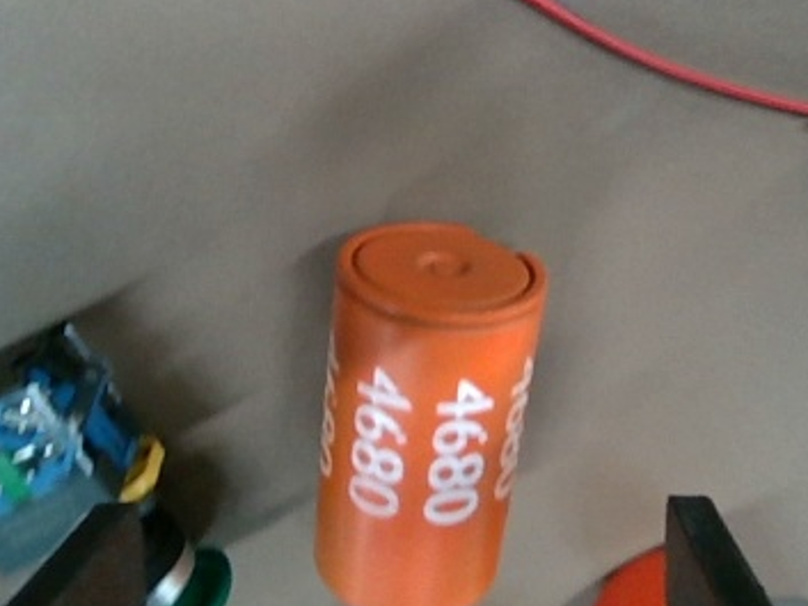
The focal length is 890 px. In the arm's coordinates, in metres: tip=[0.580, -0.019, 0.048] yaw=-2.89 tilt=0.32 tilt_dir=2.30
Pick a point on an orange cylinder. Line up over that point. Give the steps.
Orange cylinder: at (426, 426)
Going straight down, the gripper lands at: (401, 465)
Error right in the picture ≈ 0.005 m
Error up in the picture ≈ 0.009 m
Picture right, in the arm's axes = (cos(yaw), sin(yaw)) = (cos(-2.89), sin(-2.89)) = (-0.969, -0.249)
Picture up, in the arm's axes = (-sin(yaw), cos(yaw)) = (0.249, -0.969)
Move = error right * picture right + error up * picture up = 0.005 * (-0.969, -0.249) + 0.009 * (0.249, -0.969) = (-0.003, -0.010) m
Target = tip + move = (0.580, -0.019) + (-0.003, -0.010) = (0.577, -0.029) m
Length of the move = sqrt((-0.003)^2 + (-0.010)^2) = 0.010 m
Already lined up (within 0.02 m)? 0.010 < 0.02, so yes
